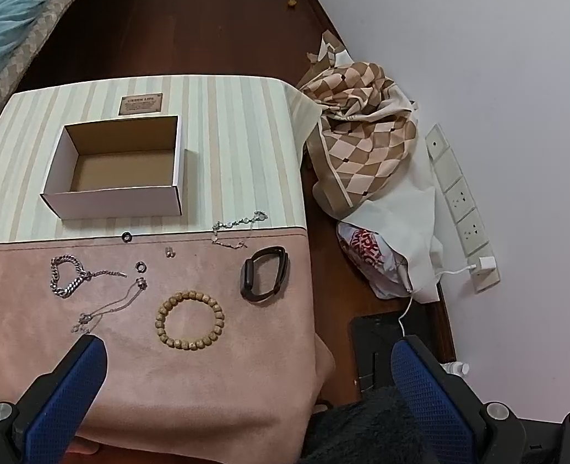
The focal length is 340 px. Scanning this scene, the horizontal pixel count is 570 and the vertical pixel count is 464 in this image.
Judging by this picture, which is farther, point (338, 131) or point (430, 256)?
point (338, 131)

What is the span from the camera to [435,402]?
0.267 feet

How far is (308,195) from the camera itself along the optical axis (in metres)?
1.024

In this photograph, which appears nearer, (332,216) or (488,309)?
(488,309)

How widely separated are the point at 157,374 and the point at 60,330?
13.7 centimetres

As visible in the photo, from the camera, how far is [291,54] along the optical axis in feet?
4.484

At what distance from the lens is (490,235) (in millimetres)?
674

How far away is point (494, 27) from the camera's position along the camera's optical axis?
542 millimetres

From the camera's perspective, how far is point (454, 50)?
69.7 cm

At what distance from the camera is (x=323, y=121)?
900 mm

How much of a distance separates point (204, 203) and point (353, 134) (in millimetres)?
618

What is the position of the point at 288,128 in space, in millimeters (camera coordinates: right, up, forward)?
(7, 168, 540)

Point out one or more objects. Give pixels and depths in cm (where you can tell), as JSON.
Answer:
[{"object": "wooden bead bracelet", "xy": [190, 312]}, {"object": "thin silver necklace", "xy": [111, 307]}, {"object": "wall socket strip", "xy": [461, 207], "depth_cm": 77.0}, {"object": "chunky silver chain", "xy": [67, 276]}, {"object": "black band", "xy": [264, 273]}, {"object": "fine chain", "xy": [238, 227]}]

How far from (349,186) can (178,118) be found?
518 mm

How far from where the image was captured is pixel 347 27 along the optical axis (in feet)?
4.197

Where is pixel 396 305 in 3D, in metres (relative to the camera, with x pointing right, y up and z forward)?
(0.315, -0.202, 0.906)

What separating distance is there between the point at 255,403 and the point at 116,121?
1.328 ft
